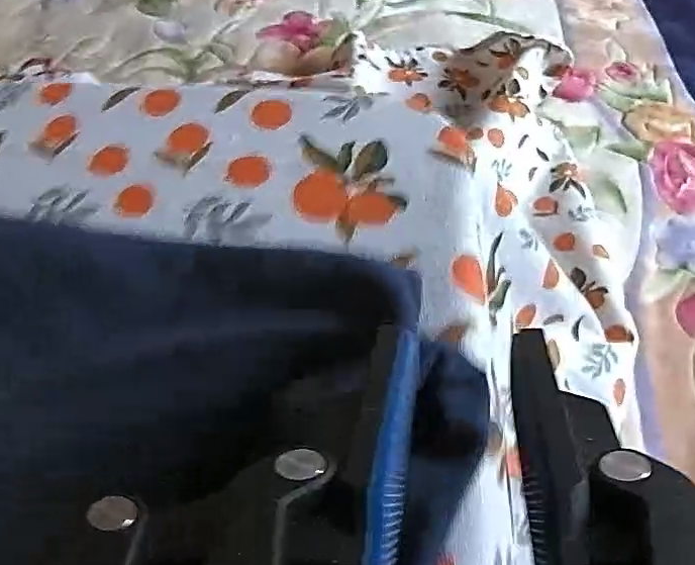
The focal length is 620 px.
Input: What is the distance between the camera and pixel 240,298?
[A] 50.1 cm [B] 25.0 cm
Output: B
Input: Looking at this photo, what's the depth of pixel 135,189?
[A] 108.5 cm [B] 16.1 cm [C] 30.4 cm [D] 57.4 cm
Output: C
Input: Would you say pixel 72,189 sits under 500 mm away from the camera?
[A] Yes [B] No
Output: A
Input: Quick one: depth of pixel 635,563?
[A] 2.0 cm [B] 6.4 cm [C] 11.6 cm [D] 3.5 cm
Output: B
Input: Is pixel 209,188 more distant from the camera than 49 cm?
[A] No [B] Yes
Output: A
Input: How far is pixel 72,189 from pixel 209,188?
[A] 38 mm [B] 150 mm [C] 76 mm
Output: C
